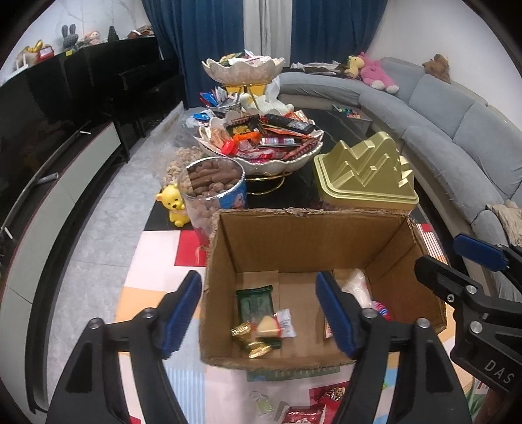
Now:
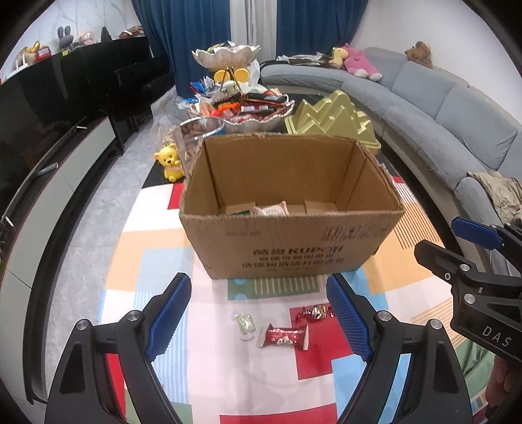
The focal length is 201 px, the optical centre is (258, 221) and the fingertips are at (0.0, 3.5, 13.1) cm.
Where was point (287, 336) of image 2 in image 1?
[305, 418]
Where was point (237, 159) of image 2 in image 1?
[263, 234]
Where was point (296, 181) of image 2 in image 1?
[327, 252]
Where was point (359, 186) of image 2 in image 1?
[399, 267]
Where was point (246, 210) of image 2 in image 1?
[269, 285]
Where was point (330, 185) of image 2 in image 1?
[365, 255]
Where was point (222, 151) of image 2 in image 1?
[243, 226]
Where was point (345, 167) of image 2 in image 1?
[387, 240]
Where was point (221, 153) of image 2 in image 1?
[241, 227]
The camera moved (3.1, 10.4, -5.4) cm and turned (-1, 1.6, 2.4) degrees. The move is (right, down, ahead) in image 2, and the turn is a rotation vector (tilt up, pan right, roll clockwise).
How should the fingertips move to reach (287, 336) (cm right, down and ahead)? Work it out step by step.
In image 1: (305, 418)
Lens distortion: too large to triangulate
Depth by eye ≈ 21.7 cm
Right of the camera ≈ 3.5 cm
Down from the camera ≈ 14.2 cm
From the fingertips = (right, down, depth) - fingertips = (3.5, 14.2, 21.7) - (0.0, 3.5, 13.1) = (3.5, 10.7, 8.6) cm
Between the fingers? no
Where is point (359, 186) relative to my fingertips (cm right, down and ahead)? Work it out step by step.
In image 1: (399, 267)
Lens distortion: too large to triangulate
Depth by eye ≈ 27.2 cm
Right of the camera ≈ 15.2 cm
Down from the camera ≈ -5.3 cm
From the fingertips = (right, down, depth) - fingertips = (15.2, -5.3, 27.2) - (0.0, 3.5, 13.1) = (15.2, -8.8, 14.1) cm
Between the fingers? no
